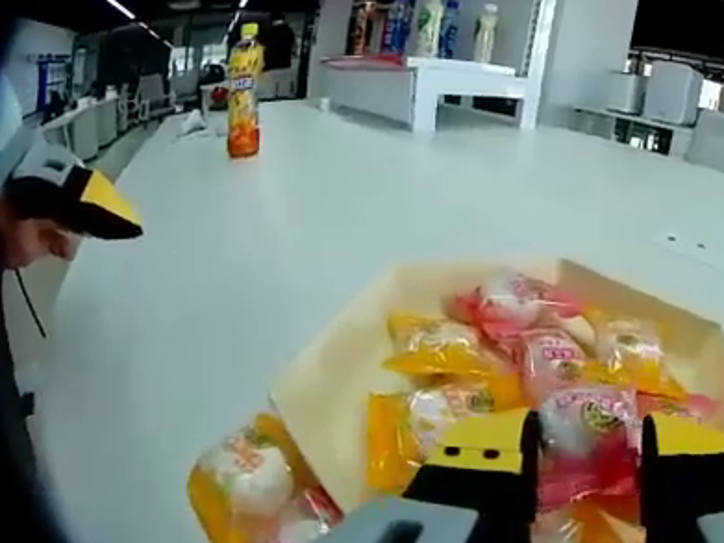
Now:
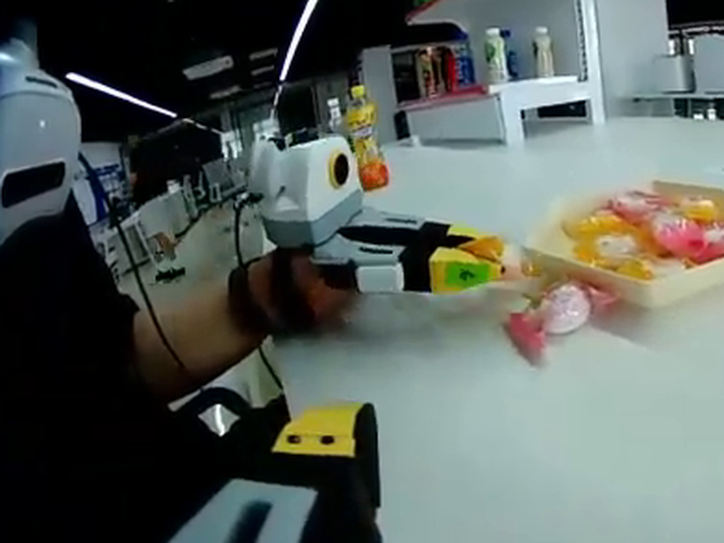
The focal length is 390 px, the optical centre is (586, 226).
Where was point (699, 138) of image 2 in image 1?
[634, 170]
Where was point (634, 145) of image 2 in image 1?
[557, 168]
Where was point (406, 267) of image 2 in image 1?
out of view
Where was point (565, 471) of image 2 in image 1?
out of view
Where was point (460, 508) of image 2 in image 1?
out of view
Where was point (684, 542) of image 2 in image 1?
out of view
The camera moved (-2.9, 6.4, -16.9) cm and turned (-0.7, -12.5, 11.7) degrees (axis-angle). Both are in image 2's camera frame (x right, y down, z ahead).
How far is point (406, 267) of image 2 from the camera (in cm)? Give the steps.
Match in image 1: out of view, so can't triangulate
Depth by eye ≈ 22.9 cm
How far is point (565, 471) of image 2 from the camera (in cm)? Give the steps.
Match in image 1: out of view, so can't triangulate
Depth by eye ≈ 14.6 cm
